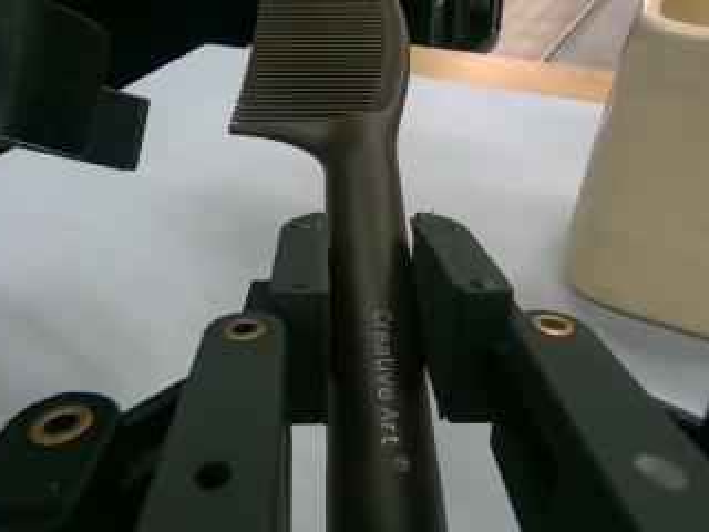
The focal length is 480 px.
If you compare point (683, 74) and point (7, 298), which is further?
point (7, 298)

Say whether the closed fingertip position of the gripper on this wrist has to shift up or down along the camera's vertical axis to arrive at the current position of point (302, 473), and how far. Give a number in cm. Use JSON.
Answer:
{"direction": "down", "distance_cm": 6.5}

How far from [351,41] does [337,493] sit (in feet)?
0.411

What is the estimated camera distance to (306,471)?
165 millimetres

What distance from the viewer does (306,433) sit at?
0.175 meters

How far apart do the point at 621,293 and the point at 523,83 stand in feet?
0.866

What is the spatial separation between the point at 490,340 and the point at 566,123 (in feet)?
0.904

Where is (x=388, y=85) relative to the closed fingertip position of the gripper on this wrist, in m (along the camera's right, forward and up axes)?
(0.005, 0.023, 0.057)

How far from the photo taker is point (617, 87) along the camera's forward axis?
0.495 ft

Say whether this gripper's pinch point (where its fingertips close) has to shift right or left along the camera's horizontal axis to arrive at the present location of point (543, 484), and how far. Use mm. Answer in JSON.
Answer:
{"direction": "right", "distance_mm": 20}

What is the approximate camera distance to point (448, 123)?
1.059 ft

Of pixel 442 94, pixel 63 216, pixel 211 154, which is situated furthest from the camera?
pixel 442 94

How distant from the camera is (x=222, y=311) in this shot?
0.721 feet

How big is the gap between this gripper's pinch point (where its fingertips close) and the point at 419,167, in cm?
19.1

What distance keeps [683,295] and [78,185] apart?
32.9cm

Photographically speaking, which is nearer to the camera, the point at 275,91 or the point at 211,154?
the point at 275,91

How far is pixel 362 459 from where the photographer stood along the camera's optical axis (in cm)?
7.6

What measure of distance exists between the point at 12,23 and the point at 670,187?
16.9 centimetres

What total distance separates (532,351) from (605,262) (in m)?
0.134

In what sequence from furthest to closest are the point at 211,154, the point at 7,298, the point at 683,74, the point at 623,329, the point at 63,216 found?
the point at 211,154 → the point at 63,216 → the point at 7,298 → the point at 623,329 → the point at 683,74

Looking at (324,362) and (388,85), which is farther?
(388,85)

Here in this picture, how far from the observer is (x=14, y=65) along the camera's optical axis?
0.071 metres

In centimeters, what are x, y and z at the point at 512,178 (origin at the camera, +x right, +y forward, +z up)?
(8.8, 27.3, 4.9)

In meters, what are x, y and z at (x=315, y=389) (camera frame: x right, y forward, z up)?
(-0.006, 0.080, -0.020)

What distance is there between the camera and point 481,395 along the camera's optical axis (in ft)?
0.271

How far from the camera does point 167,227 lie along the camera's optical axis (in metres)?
0.267

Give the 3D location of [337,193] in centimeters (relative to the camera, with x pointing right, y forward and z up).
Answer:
(-0.4, 10.6, 1.6)
